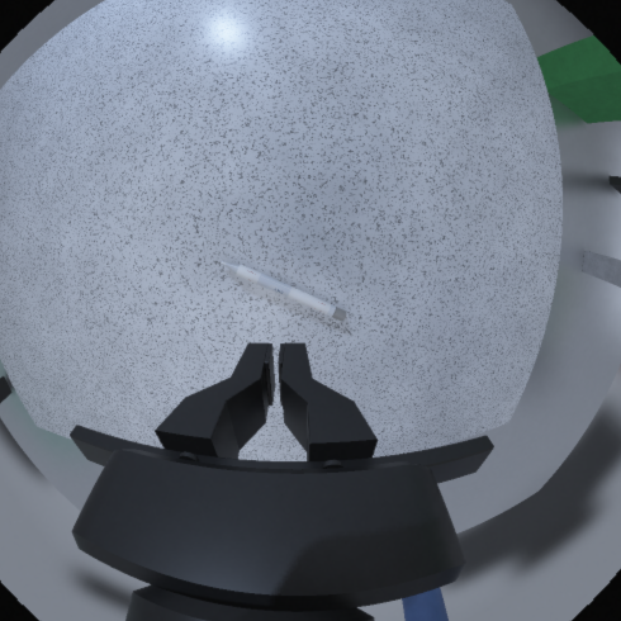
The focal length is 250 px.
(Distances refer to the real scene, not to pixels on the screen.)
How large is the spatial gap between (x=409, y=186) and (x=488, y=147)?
107 mm

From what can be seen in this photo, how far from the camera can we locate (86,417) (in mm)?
254

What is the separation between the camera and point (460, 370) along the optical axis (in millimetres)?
248

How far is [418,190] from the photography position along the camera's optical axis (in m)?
0.180

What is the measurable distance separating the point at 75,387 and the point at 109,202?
10.47 inches

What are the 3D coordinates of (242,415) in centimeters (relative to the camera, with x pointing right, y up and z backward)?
(-2.2, -3.4, -7.5)

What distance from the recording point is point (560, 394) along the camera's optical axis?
4.549 ft

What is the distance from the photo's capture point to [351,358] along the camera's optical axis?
0.231m

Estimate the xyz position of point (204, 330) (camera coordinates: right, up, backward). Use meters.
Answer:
(-0.096, -0.018, -0.213)

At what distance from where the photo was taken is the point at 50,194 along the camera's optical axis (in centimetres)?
14.7

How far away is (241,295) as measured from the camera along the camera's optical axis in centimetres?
20.5

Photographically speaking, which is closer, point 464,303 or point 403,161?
point 403,161

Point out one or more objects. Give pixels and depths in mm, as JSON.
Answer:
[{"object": "pen", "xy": [287, 290], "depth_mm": 196}]

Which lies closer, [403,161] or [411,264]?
[403,161]

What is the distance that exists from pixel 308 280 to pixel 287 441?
19.3cm

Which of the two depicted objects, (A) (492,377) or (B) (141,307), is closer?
(B) (141,307)

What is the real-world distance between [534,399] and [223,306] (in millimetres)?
2268

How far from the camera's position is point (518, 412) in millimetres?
1356
